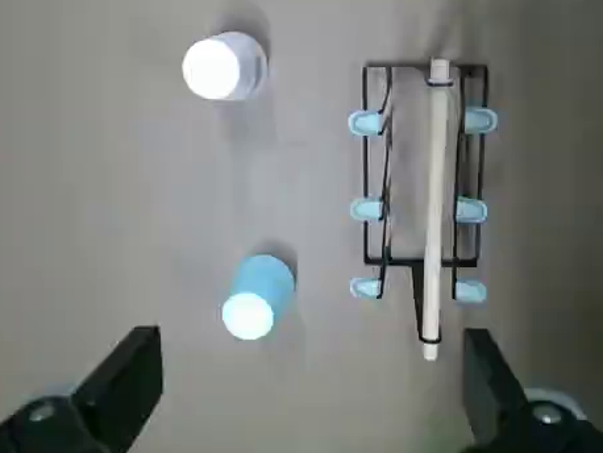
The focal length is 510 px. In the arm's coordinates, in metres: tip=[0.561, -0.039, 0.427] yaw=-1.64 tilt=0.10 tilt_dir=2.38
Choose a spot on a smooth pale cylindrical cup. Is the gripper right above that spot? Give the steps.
Smooth pale cylindrical cup: pixel (224, 66)
Spot straight below the gripper: (364, 138)
Offset right in the picture ~ -0.129 m
Offset up in the picture ~ 0.081 m
Picture right, in the arm's axes = (cos(yaw), sin(yaw)) = (cos(-1.64), sin(-1.64)) = (-0.069, -0.998)
Picture up, in the arm's axes = (-sin(yaw), cos(yaw)) = (0.998, -0.069)
Move = offset right * picture right + offset up * picture up = -0.129 * (-0.069, -0.998) + 0.081 * (0.998, -0.069) = (0.090, 0.123) m
New position = tip + move = (0.561, -0.039) + (0.090, 0.123) = (0.651, 0.084) m
Distance to move = sqrt(0.090**2 + 0.123**2) = 0.152 m
Lined up (within 0.02 m)? 0.152 >= 0.02, so no
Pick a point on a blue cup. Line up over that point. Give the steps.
Blue cup: pixel (265, 286)
Spot straight below the gripper: (364, 138)
Offset right in the picture ~ -0.106 m
Offset up in the picture ~ -0.156 m
Picture right, in the arm's axes = (cos(yaw), sin(yaw)) = (cos(-1.64), sin(-1.64)) = (-0.069, -0.998)
Picture up, in the arm's axes = (-sin(yaw), cos(yaw)) = (0.998, -0.069)
Move = offset right * picture right + offset up * picture up = -0.106 * (-0.069, -0.998) + (-0.156) * (0.998, -0.069) = (-0.148, 0.117) m
New position = tip + move = (0.561, -0.039) + (-0.148, 0.117) = (0.413, 0.078) m
Distance to move = sqrt((-0.148)**2 + 0.117**2) = 0.189 m
Lined up already (within 0.02 m)? 0.189 >= 0.02, so no
